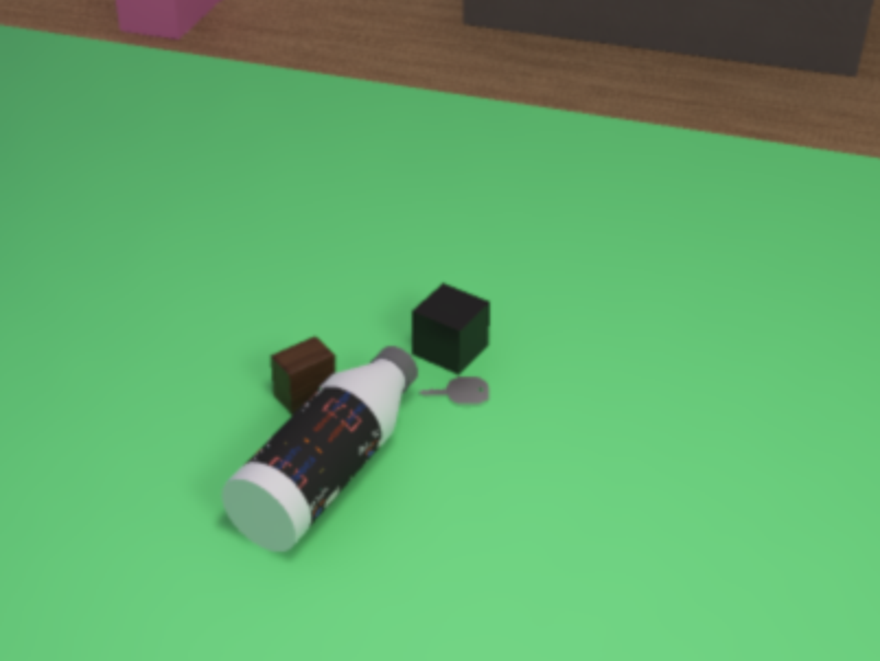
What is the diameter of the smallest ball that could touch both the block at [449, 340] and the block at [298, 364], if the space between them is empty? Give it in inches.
2.6
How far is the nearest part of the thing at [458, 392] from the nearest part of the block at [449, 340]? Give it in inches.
0.2
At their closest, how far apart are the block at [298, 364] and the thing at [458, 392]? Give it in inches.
2.2
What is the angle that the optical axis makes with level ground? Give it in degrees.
39
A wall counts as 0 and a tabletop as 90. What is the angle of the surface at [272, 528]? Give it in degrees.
0
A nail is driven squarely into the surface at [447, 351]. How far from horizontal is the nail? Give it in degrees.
0
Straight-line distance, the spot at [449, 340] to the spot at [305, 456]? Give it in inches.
6.4
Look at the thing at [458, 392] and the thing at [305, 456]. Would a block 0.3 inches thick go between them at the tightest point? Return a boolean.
True
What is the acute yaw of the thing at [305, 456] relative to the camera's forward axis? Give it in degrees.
29
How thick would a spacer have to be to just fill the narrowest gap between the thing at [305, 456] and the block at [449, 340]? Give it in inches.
1.5
